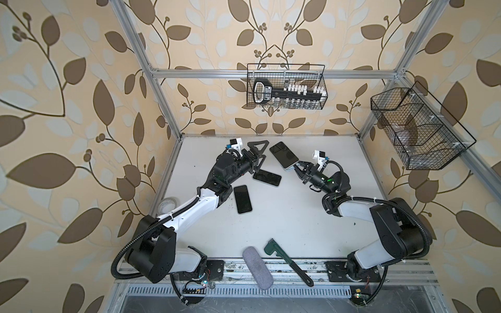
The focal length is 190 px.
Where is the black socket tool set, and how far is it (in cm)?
(290, 96), 85.0 cm
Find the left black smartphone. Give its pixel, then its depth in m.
(243, 201), 0.931 m
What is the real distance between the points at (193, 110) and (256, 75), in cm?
43.9
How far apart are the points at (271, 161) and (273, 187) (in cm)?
25.2
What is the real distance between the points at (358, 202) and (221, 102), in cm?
82.9
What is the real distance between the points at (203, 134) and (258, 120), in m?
0.384
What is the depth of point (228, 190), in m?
0.623
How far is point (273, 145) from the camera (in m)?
0.856
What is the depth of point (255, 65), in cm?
92.2
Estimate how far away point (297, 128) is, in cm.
122.5
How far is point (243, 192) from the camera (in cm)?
97.7
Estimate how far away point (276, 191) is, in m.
0.978
